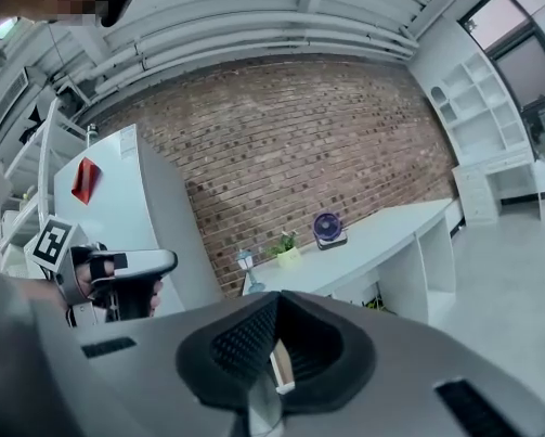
For this image, determine the depth of the spot at pixel (411, 200). Seen from the camera, the spot at pixel (411, 200) lies at a depth of 1298mm.
For this image, determine the depth of the spot at pixel (296, 99). Seen from the camera, the spot at pixel (296, 99) lies at a depth of 1198mm.
For this image, determine the depth of the spot at pixel (229, 86). Seen from the camera, the spot at pixel (229, 86) lies at a depth of 1135mm.
For this image, determine the depth of the spot at pixel (210, 102). Seen from the camera, the spot at pixel (210, 102) lies at a depth of 1109mm.
For this image, determine the depth of the spot at pixel (207, 267). Seen from the camera, the spot at pixel (207, 267) lies at a depth of 899mm.
For this image, determine the depth of the spot at pixel (284, 64). Seen from the camera, the spot at pixel (284, 64) lies at a depth of 1215mm.
